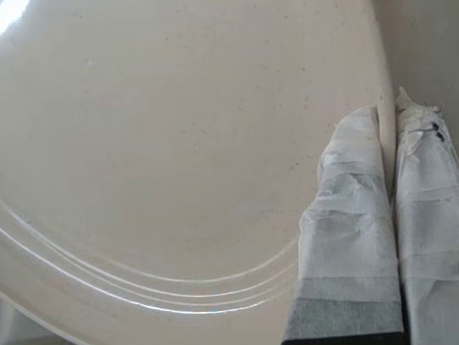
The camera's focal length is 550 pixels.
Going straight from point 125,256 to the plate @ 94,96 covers 0.062 meters.
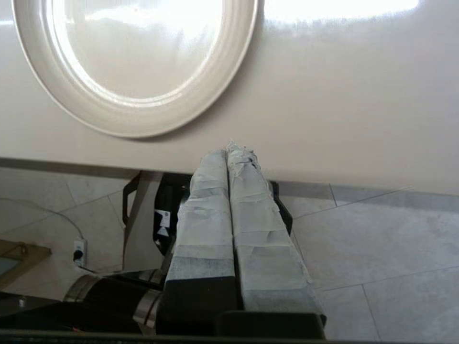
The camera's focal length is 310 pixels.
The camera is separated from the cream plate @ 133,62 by 0.251 meters.
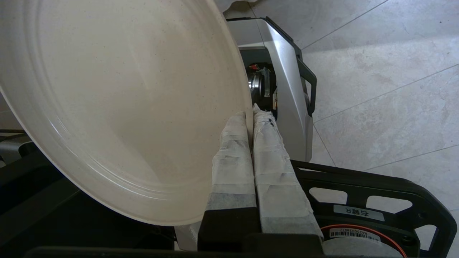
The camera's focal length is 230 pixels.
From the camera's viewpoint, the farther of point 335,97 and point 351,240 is point 335,97.
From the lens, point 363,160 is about 1.108 meters away.
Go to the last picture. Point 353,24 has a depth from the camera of 0.879 meters.
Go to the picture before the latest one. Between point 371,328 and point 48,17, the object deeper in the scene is point 371,328.
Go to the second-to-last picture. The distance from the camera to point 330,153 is 0.246 meters.
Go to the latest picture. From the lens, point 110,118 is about 0.194 meters away.
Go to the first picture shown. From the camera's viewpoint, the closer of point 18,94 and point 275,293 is point 275,293.
